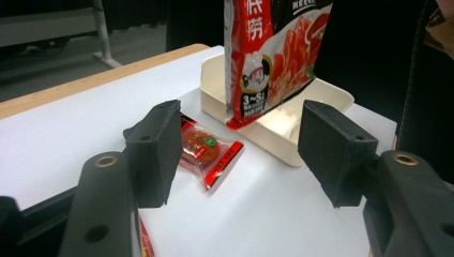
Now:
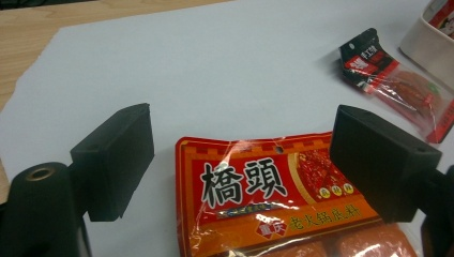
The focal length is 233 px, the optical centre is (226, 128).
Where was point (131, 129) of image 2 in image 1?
on the gripper
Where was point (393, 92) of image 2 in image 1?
hidden
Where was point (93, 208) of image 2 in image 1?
on the gripper
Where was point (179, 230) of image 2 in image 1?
out of view
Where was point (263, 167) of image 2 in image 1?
out of view
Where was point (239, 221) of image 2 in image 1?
out of view
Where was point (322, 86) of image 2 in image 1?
hidden
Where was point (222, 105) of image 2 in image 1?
out of view
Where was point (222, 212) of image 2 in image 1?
out of view
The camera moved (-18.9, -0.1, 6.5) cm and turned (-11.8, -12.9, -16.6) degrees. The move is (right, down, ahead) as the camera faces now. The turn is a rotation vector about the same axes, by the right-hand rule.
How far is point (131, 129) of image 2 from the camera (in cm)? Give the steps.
In image 1: it moves with the camera, so can't triangulate
Depth by eye ~ 8.2 cm
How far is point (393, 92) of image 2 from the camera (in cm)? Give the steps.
In image 1: hidden, so can't triangulate
Depth by eye ~ 26.9 cm
